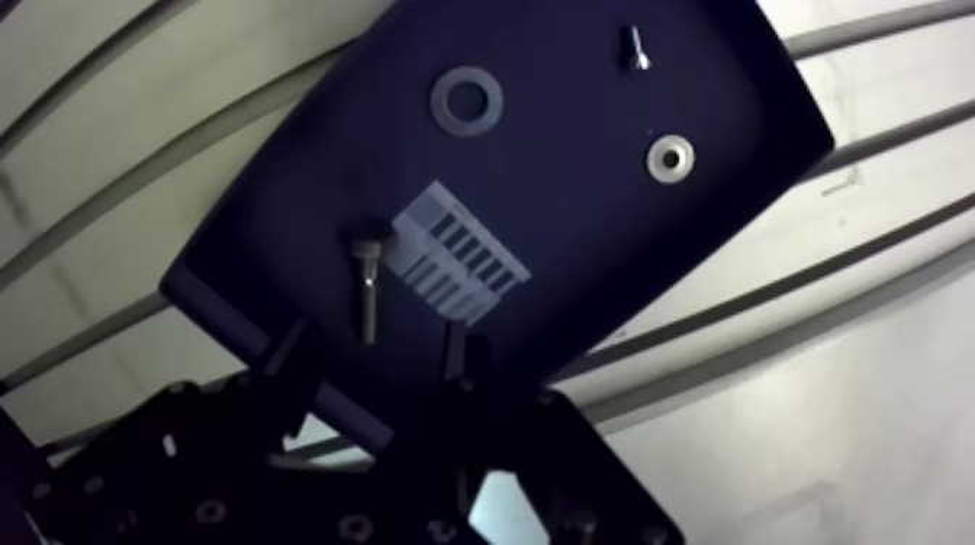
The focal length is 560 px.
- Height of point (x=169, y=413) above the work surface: 9 cm
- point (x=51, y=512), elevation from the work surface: 13 cm
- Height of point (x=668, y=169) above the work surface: 0 cm
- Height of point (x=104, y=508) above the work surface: 13 cm
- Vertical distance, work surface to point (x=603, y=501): 12 cm
